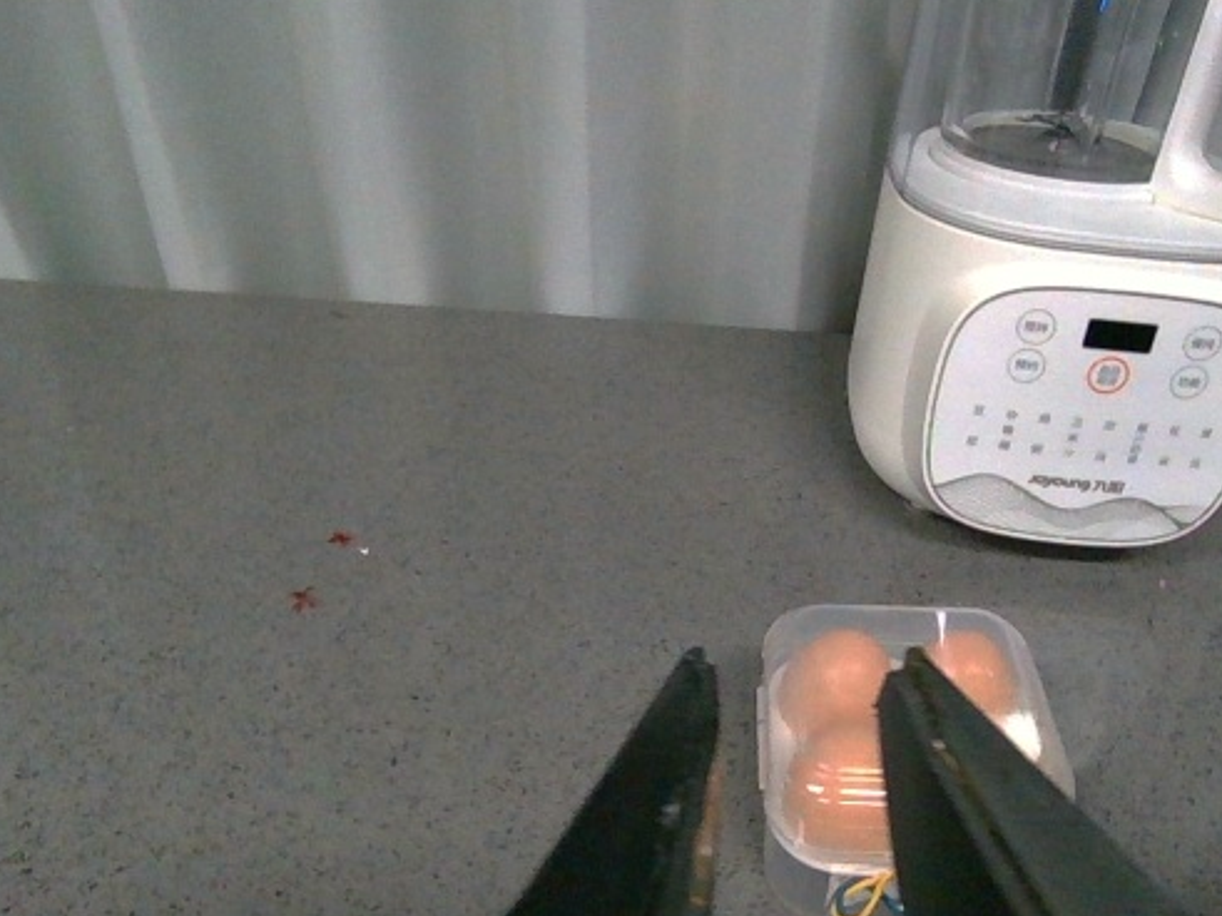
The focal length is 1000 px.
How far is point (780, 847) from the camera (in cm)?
32.2
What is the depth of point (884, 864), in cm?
30.6
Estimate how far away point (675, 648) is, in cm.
43.5
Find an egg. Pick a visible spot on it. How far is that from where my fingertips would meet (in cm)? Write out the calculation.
Where the fingertips would meet: at (790, 684), depth ≈ 10.2 cm
Egg: at (834, 678), depth ≈ 34.8 cm
Ahead = object depth - fingertip depth = 34.8 - 10.2 = 24.6 cm
Right of the fingertips ≈ 3.7 cm
Down from the fingertips ≈ 5.0 cm
Distance = √(ahead² + right² + down²) = √(24.6² + 3.7² + 5.0²) = 25.4 cm
